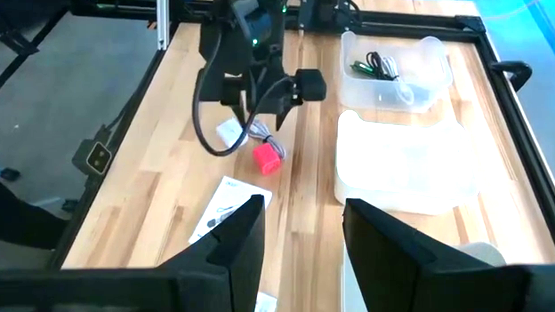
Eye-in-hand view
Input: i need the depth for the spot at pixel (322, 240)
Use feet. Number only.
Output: 1.4
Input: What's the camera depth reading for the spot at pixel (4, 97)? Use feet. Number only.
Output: 5.7
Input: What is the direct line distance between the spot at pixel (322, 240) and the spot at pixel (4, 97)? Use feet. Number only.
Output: 7.2
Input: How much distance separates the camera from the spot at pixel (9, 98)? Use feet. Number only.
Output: 5.7
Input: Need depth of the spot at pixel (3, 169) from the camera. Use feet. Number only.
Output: 4.6
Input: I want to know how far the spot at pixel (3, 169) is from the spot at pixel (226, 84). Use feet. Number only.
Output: 5.4
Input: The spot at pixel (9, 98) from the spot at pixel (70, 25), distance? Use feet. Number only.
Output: 2.5
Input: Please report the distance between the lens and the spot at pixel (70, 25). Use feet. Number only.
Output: 7.0
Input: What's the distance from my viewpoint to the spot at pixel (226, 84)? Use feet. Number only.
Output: 1.3
